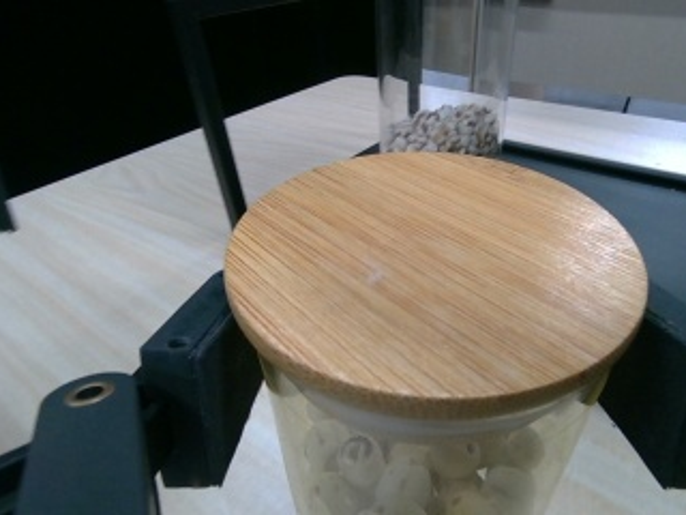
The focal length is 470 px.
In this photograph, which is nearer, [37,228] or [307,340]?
[307,340]

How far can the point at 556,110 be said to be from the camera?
51.7 centimetres

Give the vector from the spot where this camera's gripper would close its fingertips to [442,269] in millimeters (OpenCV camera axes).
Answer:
(-2, -5, -36)

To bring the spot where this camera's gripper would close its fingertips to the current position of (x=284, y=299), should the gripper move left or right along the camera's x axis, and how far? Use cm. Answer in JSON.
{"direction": "left", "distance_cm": 2.7}

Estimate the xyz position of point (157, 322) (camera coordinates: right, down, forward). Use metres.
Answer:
(-0.100, 0.036, 0.263)

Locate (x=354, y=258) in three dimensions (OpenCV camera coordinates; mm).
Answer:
(2, 0, 79)

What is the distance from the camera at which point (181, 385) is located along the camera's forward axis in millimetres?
70

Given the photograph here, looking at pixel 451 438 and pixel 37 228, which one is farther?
pixel 37 228

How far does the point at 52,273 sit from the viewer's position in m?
0.32

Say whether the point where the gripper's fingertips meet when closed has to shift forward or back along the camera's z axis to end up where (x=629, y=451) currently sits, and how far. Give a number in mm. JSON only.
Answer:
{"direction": "forward", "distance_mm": 64}

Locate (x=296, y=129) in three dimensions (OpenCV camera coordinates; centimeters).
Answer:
(-5.0, -14.1, 52.0)

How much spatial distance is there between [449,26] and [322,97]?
16.16 inches

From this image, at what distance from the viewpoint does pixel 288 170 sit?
1.406 ft

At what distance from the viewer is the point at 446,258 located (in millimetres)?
77

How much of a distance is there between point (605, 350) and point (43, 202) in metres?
0.46

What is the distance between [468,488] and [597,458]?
5.54 inches

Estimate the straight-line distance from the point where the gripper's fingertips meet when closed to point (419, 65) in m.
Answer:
0.16

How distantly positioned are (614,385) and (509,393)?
0.04 meters

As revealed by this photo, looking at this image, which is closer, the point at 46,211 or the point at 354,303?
the point at 354,303

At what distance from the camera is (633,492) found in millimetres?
161

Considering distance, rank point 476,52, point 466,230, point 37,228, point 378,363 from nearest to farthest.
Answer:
point 378,363 → point 466,230 → point 476,52 → point 37,228

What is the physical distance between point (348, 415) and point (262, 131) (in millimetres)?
490

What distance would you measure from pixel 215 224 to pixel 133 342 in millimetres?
122

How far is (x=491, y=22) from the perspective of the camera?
22.4 centimetres

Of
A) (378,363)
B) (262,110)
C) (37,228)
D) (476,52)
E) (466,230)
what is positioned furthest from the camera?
(262,110)

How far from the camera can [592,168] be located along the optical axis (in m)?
0.36

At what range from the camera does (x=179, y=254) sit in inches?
12.59
